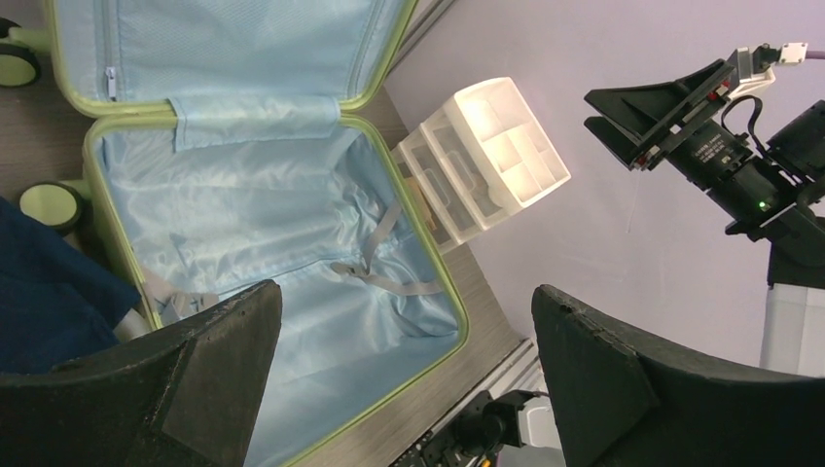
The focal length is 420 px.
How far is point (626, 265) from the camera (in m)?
0.798
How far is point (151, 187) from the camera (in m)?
0.554
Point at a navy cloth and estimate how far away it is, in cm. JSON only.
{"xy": [67, 302], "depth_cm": 36.5}
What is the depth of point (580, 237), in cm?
84.1
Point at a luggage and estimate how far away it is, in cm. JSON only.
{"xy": [250, 192], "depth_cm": 65.1}
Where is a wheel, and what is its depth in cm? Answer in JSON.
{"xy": [24, 73], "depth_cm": 44.8}
